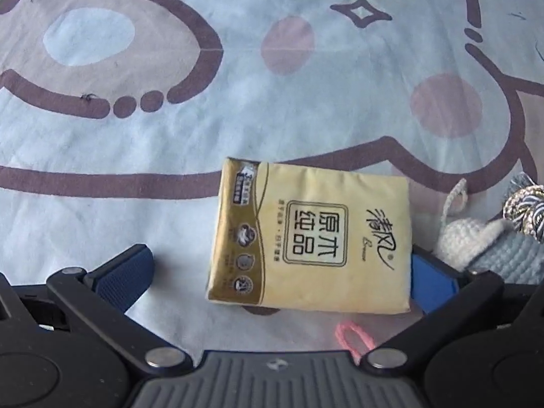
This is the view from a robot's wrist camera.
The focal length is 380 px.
(1) To be at the yellow rectangular tissue pack at (315, 239), must the cartoon-print cloth at (200, 10) go farther from the camera or closer to it?
Solution: closer
(2) To get to the cartoon-print cloth at (200, 10), does the yellow rectangular tissue pack at (315, 239) need to travel up or down in the frame?
Solution: up
(3) Getting the yellow rectangular tissue pack at (315, 239) to the cartoon-print cloth at (200, 10) means moving it which way on screen, right or left?
Solution: left
(4) width of the yellow rectangular tissue pack at (315, 239) less than 10cm?
Solution: yep
